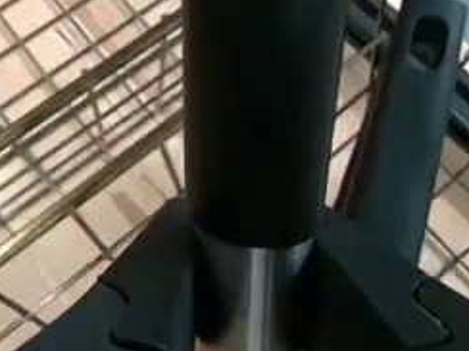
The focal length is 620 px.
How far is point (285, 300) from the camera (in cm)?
8.5
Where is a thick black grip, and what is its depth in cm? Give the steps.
Pixel: (394, 160)
Edge pixels: (366, 117), (445, 134)
Apparent size = sqrt((445 - 366)^2 + (134 - 117)^2) = 81 px
Actual size: about 2.4 cm
Depth = focal length * actual size / apparent size = 620 * 2.4 / 81 = 18.4 cm
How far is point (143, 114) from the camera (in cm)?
30.1
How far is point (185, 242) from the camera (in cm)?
8.6
